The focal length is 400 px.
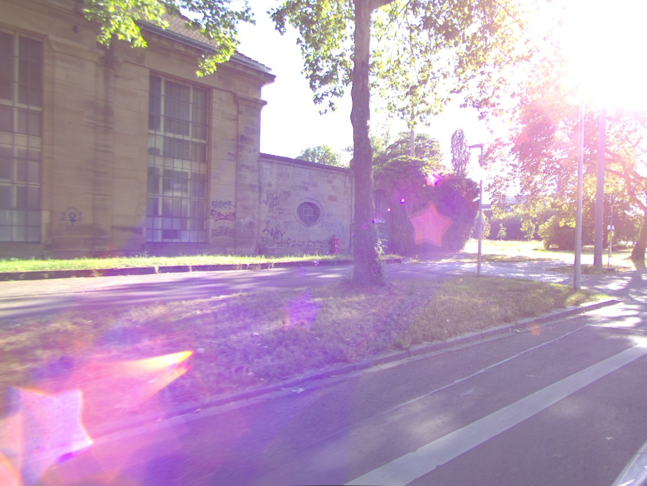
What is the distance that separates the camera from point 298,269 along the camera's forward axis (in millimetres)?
14306

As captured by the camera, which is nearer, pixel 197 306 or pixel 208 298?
pixel 197 306

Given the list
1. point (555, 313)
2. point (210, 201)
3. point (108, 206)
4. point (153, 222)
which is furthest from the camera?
point (210, 201)

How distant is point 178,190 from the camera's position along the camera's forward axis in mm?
16183

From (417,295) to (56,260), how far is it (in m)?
10.7

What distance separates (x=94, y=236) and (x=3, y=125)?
399 centimetres

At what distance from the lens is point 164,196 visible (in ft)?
52.2

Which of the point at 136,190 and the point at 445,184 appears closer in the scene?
the point at 136,190

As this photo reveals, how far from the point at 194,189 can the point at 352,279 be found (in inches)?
391

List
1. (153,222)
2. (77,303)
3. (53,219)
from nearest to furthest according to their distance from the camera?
1. (77,303)
2. (53,219)
3. (153,222)

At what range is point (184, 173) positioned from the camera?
1630 centimetres

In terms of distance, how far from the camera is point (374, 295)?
27.6ft

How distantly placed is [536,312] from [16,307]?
987cm

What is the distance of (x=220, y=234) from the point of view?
56.0 feet

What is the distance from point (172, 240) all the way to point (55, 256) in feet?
14.0

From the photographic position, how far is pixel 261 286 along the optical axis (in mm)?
10340

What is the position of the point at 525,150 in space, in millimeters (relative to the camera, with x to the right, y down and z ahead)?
(12786, -5597, 24771)

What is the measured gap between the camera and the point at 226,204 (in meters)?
17.2

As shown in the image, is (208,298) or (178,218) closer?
(208,298)

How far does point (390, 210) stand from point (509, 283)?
14076 millimetres

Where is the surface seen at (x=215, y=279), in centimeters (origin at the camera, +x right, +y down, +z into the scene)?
(-299, 97, 1133)

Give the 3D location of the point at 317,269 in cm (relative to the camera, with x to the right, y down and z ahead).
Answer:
(-20, 93, 1451)

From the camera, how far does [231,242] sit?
57.0 feet
